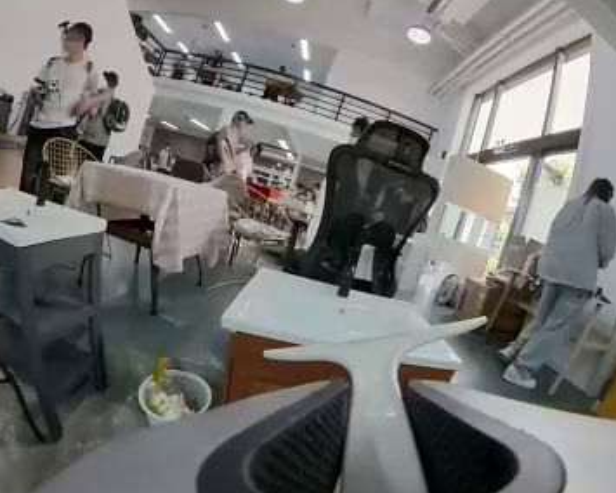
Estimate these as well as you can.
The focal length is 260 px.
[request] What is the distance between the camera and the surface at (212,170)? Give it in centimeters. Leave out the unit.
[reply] 349.5
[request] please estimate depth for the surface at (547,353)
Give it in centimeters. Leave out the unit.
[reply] 119.6
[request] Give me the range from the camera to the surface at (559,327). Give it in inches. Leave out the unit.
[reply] 45.1
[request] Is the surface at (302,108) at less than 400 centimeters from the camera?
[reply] No
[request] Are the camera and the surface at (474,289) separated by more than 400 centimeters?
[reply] No
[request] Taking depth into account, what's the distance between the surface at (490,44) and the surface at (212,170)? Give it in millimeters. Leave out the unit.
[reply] 5446
